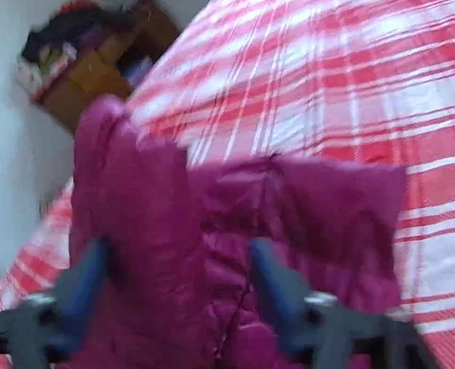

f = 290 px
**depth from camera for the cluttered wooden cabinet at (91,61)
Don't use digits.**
one hundred fifty-six centimetres

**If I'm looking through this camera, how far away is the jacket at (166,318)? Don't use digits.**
eleven centimetres

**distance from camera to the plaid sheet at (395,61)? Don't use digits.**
twenty-five centimetres

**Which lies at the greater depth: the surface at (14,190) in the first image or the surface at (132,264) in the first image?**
the surface at (14,190) in the first image

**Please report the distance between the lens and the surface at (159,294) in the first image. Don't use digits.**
eleven centimetres

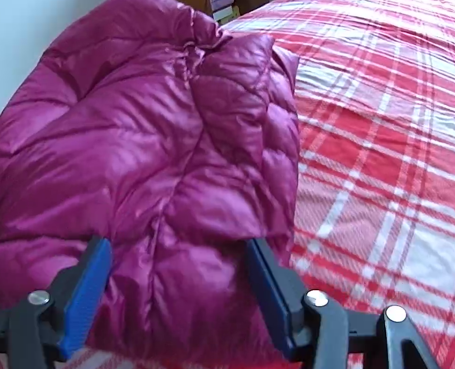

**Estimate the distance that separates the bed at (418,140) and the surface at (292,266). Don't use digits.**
sixteen centimetres

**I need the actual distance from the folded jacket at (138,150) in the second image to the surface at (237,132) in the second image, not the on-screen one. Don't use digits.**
six centimetres

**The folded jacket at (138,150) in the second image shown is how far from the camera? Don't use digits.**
sixteen centimetres

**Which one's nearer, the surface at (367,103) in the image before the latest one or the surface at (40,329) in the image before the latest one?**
the surface at (40,329) in the image before the latest one

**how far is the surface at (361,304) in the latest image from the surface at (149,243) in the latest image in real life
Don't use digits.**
twelve centimetres

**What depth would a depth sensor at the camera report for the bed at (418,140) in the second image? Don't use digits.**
twenty-one centimetres

